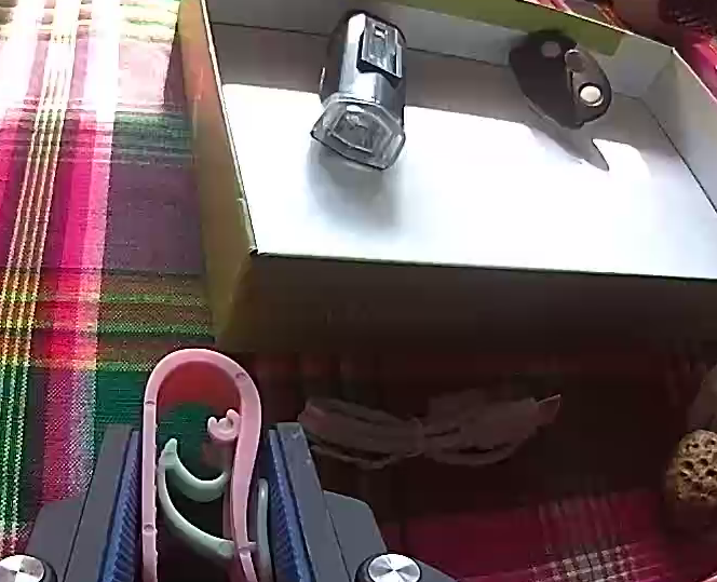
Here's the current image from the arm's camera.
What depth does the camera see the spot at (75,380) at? Somewhere near 13.6 cm.
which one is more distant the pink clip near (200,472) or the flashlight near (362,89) The flashlight is the farther one.
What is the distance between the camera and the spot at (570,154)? It's roughly 26.0 cm from the lens.
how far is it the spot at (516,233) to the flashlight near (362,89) roughly 6.9 cm
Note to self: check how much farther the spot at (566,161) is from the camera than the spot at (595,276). It's 9.4 cm deeper.
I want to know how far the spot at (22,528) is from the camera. The depth is 11.3 cm.
